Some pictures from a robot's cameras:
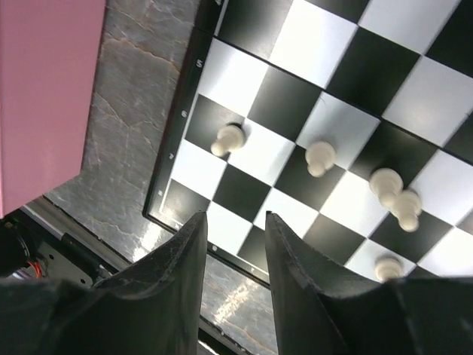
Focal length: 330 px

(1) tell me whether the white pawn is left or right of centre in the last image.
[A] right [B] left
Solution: [A]
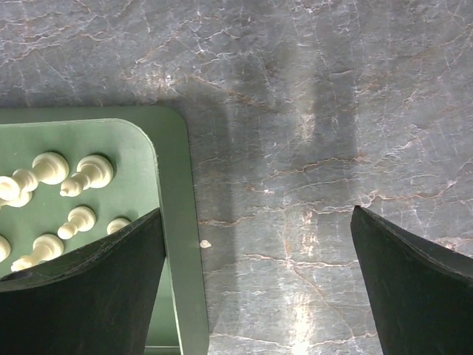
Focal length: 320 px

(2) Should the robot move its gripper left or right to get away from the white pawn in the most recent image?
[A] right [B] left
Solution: [A]
